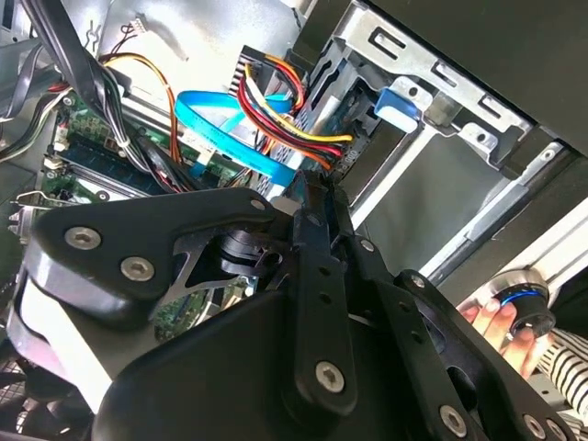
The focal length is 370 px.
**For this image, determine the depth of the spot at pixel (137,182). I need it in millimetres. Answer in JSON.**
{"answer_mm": 289}

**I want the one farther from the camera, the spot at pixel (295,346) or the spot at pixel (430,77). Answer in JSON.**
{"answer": "spot at pixel (430,77)"}

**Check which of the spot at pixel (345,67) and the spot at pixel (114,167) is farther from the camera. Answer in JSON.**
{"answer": "spot at pixel (114,167)"}

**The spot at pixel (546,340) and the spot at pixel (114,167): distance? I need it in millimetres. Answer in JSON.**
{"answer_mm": 474}

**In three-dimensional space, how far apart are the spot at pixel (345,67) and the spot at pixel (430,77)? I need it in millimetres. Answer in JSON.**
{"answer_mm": 50}

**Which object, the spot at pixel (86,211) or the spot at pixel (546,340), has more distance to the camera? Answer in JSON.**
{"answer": "spot at pixel (546,340)"}

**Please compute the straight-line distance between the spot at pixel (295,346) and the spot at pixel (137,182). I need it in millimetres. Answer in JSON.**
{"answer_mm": 260}

